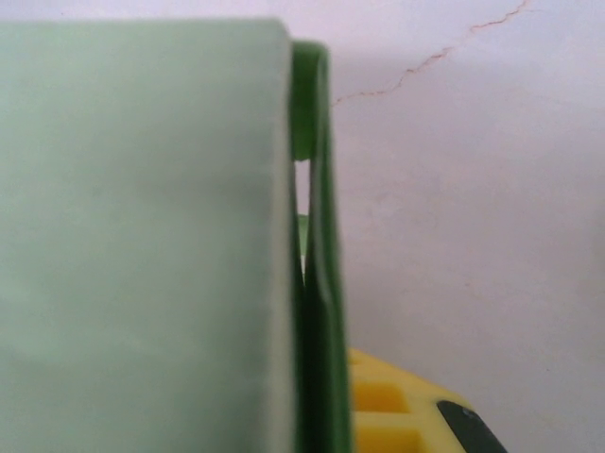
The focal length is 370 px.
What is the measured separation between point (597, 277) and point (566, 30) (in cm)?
8.6

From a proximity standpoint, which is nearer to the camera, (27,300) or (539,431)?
(539,431)

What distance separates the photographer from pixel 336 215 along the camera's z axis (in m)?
0.124

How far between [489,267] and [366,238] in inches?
1.53

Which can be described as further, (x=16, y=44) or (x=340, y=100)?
(x=16, y=44)

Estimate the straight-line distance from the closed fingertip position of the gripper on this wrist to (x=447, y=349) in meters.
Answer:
0.047

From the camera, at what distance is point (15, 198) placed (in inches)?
5.40

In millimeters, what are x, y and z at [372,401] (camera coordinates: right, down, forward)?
(14, 34, 72)

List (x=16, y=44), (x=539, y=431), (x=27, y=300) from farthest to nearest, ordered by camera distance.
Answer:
(x=16, y=44) → (x=27, y=300) → (x=539, y=431)

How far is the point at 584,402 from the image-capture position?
10.4 cm

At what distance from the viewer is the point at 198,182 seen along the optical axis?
12.9 centimetres

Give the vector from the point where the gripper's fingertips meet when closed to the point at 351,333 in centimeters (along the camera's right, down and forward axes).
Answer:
(1.4, 0.0, 2.2)

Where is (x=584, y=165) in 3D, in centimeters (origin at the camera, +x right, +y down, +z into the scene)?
(9.1, -2.0, 11.8)

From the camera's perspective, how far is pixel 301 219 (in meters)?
0.124

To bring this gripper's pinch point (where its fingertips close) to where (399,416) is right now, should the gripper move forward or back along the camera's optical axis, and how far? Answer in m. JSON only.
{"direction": "back", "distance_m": 0.035}

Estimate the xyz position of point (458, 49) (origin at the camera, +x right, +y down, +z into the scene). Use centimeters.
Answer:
(5.6, -6.3, 13.2)

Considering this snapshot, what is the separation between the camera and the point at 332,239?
0.399 ft

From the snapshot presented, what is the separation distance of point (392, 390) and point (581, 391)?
74mm

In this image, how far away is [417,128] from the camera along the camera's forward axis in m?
0.127

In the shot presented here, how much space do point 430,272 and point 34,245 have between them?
137mm

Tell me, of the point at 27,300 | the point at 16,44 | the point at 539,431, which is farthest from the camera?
the point at 16,44

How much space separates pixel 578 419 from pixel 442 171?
81 millimetres

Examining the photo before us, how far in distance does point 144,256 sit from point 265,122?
0.062 metres

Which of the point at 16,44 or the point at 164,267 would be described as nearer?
the point at 164,267

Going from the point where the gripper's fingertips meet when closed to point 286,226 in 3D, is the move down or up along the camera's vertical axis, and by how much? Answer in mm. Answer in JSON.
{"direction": "up", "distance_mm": 33}

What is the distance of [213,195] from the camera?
12.7 cm

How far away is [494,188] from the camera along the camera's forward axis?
4.72 inches
